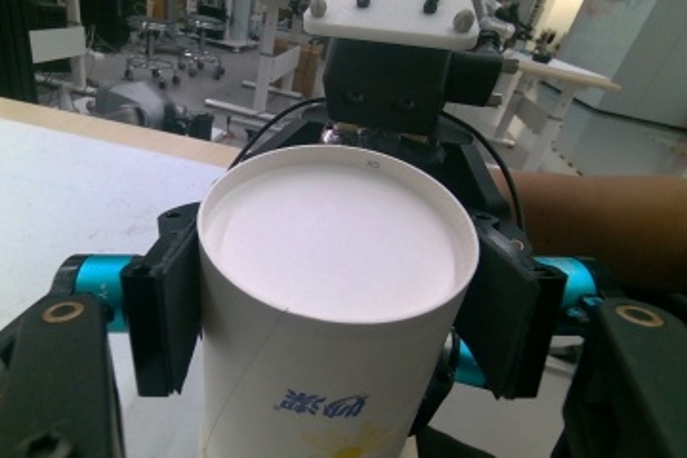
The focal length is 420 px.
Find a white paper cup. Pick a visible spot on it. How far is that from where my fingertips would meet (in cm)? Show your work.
Where the fingertips would meet: pixel (324, 251), depth ≈ 11.2 cm
White paper cup: pixel (338, 239), depth ≈ 8.3 cm
Ahead = object depth − fingertip depth = 8.3 − 11.2 = -2.9 cm
Right of the fingertips ≈ 0.0 cm
Down from the fingertips ≈ -0.4 cm
Straight-line distance = √(ahead² + right² + down²) = √((-2.9)² + 0.0² + (-0.4)²) = 2.9 cm
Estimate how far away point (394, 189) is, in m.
0.095
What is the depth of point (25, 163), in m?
0.413
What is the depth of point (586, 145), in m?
3.443
